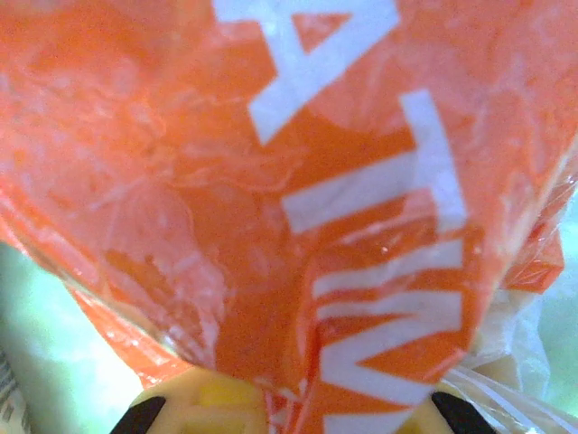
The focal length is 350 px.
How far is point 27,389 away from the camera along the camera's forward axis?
5.61 inches

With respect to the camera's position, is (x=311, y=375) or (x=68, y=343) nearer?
(x=311, y=375)

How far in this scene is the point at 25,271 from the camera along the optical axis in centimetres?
13.1

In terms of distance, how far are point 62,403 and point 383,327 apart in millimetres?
147

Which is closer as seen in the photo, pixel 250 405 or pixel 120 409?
pixel 250 405

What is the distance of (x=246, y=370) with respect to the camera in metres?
0.064

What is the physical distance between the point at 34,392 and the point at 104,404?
30mm

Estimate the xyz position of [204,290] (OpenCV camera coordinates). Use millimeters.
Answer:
(-16, 14, 66)

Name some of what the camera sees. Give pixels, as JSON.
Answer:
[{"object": "orange bag", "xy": [271, 181]}]

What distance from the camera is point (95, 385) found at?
0.139m

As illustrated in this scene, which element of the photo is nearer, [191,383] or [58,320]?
[191,383]

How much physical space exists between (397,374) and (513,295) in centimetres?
7.9

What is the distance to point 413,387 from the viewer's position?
6.2 centimetres

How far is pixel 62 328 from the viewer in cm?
13.4

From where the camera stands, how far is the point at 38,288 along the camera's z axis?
0.132 m

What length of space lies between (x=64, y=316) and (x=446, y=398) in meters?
0.135

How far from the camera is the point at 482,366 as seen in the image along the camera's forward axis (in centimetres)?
12.0

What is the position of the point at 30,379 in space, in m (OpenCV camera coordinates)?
(-0.106, 0.066, 0.141)
